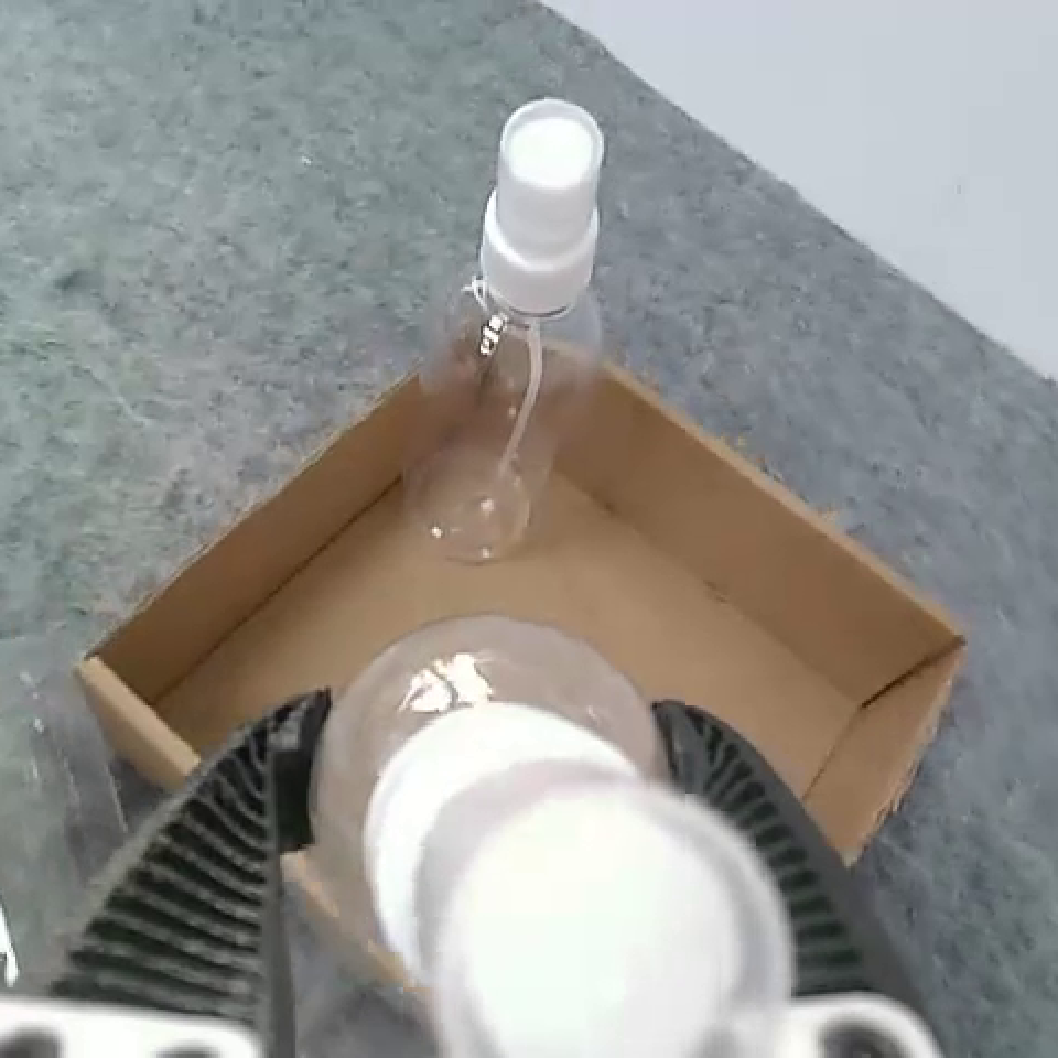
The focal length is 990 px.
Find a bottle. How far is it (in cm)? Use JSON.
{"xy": [512, 369], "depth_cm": 22.1}
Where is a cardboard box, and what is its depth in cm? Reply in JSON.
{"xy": [668, 552], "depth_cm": 31.6}
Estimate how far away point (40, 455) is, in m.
0.294
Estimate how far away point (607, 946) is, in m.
0.068
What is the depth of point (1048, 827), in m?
0.298
